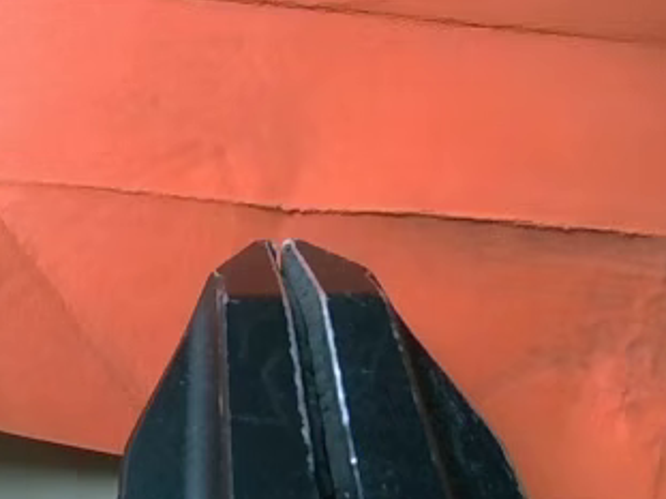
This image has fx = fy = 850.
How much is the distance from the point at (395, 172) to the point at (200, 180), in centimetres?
2.6 cm.
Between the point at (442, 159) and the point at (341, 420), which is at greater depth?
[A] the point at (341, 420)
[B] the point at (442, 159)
B
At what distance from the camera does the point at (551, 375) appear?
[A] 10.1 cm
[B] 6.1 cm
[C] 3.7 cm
A
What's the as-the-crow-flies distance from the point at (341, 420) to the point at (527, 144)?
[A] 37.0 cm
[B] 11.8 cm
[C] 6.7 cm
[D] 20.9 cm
C
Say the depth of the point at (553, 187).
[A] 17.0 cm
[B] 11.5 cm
B
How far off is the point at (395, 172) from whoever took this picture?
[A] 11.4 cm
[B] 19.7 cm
A
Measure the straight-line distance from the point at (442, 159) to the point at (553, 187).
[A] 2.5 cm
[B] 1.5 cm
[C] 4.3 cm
B
